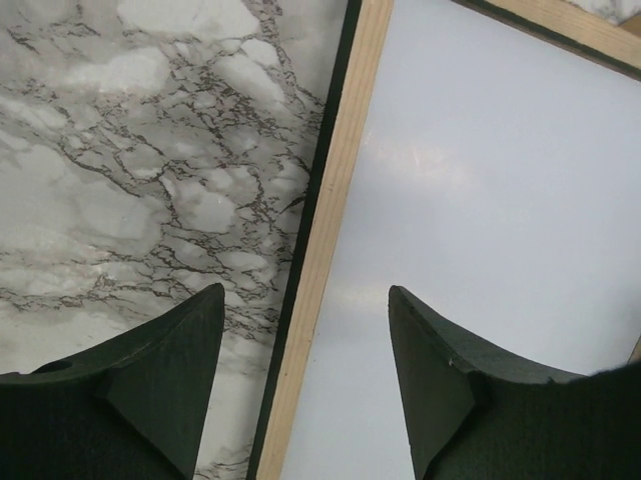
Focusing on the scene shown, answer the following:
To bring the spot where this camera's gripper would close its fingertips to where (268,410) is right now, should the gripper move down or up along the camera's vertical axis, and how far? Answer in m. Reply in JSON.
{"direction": "down", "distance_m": 0.078}

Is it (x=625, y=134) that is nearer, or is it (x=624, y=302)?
(x=625, y=134)

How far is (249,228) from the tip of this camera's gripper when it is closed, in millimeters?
74

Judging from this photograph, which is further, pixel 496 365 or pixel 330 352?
pixel 330 352

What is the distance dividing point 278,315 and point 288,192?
7.3 cm

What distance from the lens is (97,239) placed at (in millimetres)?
187

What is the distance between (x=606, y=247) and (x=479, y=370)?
0.304 metres

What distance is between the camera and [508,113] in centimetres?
24.0

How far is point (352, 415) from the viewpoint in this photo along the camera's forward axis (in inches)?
10.69

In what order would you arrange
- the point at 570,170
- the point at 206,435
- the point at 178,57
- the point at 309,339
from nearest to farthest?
the point at 178,57 → the point at 309,339 → the point at 206,435 → the point at 570,170

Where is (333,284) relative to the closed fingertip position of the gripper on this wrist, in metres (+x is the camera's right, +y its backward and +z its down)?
(0.012, -0.087, 0.005)

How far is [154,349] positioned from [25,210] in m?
0.134

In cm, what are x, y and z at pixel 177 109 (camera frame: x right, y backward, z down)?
(-6.8, -18.2, -6.3)

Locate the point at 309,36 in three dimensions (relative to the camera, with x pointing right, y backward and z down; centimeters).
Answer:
(-0.7, -19.1, -10.2)

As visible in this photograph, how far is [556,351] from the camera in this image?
32.3 centimetres

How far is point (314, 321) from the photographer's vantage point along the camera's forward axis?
21.5cm

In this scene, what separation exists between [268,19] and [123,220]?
118mm

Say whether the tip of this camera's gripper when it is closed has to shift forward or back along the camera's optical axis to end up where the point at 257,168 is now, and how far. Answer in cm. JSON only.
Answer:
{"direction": "forward", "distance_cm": 5.3}

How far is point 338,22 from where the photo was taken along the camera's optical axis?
193mm

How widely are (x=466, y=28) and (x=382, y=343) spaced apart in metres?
0.196

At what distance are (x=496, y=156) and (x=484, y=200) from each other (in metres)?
0.028

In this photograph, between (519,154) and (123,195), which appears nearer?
(123,195)

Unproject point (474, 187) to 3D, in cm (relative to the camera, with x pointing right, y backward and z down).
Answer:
(9.5, -24.8, -3.6)

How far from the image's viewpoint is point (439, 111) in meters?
0.225

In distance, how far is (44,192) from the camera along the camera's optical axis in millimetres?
174

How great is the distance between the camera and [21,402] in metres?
0.050

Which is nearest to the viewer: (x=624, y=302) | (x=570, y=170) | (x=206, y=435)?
(x=206, y=435)
